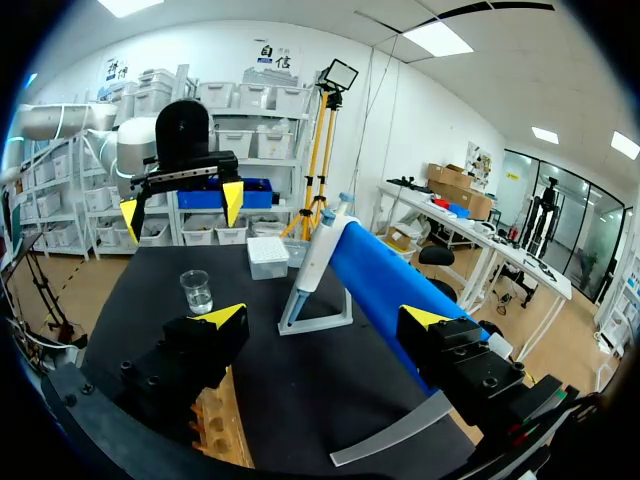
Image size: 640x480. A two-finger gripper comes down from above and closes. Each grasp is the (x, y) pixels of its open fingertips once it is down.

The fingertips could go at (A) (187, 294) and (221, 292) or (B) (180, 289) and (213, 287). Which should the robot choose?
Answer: B

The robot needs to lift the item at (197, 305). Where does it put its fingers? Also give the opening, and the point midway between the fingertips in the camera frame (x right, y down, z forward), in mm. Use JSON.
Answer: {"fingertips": [[179, 292], [214, 284]], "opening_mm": 88, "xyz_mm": [-279, 120, 391]}

